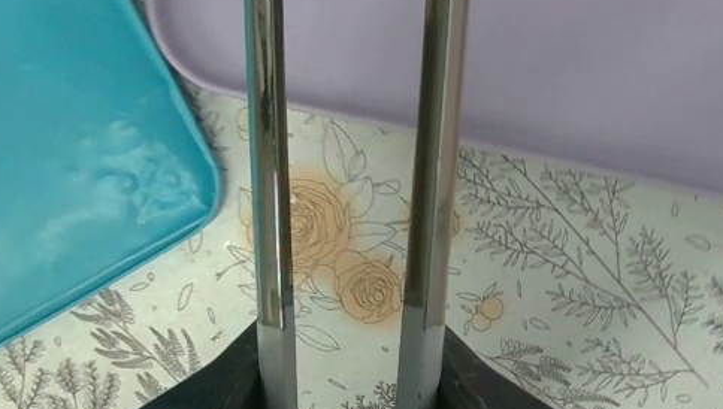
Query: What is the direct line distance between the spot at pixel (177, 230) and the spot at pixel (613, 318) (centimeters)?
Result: 18.8 cm
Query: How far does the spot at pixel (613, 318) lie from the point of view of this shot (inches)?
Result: 10.9 in
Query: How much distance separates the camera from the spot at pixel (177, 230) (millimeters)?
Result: 264 mm
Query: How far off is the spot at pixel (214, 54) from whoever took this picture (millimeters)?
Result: 257 mm
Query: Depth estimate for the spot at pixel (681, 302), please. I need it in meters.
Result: 0.276 m
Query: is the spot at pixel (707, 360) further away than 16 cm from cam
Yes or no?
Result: yes
